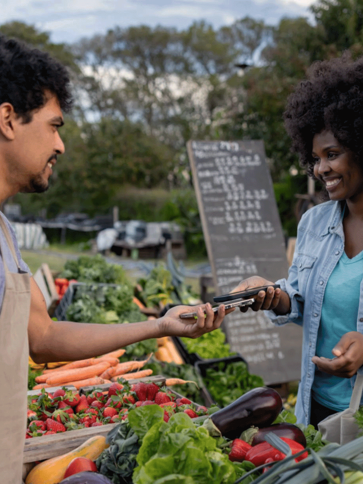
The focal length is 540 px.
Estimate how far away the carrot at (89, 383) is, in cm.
349.4
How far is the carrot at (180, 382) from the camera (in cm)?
354.5
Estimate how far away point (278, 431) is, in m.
1.803
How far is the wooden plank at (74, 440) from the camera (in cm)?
216.2
